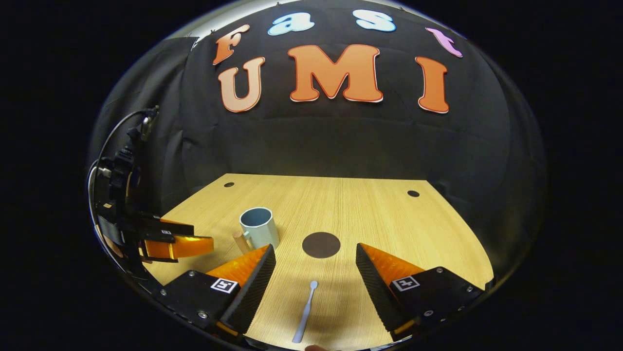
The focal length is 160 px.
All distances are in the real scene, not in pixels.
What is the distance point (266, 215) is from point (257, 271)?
0.798ft

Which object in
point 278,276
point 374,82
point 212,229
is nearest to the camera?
point 278,276

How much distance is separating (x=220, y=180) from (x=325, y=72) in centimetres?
77.8

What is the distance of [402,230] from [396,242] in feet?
0.164

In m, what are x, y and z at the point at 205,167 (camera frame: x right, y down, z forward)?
(-0.608, -0.081, 0.733)

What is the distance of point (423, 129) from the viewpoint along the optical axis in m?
0.470

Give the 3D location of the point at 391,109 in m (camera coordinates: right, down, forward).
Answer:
(0.293, -0.297, 0.471)

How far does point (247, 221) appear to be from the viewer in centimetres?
30.8

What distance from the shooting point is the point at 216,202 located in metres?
0.529

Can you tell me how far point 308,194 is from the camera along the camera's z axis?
561mm

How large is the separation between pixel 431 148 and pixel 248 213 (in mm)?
699

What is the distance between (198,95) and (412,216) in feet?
3.973

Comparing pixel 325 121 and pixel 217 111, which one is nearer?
pixel 325 121

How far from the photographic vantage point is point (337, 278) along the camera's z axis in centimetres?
23.4

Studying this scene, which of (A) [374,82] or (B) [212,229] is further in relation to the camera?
(A) [374,82]

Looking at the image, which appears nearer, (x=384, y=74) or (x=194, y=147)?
(x=384, y=74)

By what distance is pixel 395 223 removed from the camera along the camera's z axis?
0.362 m

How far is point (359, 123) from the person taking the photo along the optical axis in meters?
0.540

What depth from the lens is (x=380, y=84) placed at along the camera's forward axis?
16.68 inches

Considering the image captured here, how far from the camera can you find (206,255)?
273 mm

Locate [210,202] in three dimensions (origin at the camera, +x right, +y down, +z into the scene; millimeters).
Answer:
(-413, 100, 525)

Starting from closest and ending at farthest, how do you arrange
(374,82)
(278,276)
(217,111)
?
(278,276) < (374,82) < (217,111)

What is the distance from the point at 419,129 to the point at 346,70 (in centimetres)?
37.9
